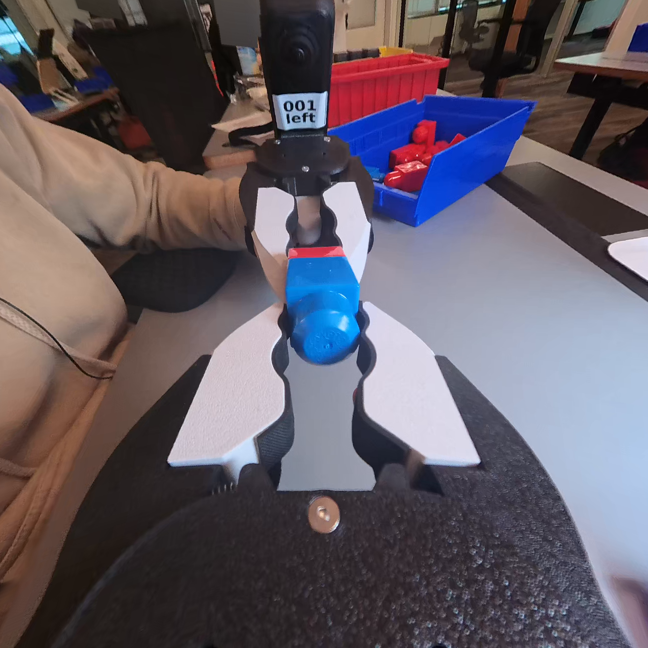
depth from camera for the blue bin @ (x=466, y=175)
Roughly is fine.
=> 419 millimeters.
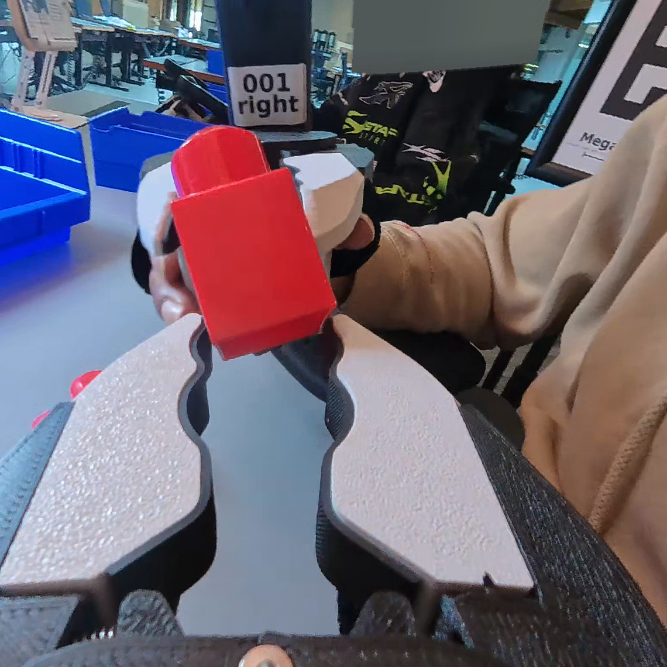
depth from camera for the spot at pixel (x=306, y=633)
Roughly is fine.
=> 192 millimeters.
